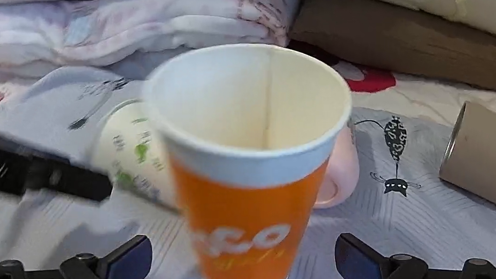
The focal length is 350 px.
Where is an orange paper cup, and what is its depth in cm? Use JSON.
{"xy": [247, 121], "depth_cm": 18.4}
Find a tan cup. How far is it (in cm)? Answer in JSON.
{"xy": [495, 157], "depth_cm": 22.8}
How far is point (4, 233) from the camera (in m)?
0.23
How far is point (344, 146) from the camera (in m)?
0.24
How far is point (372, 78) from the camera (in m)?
0.48
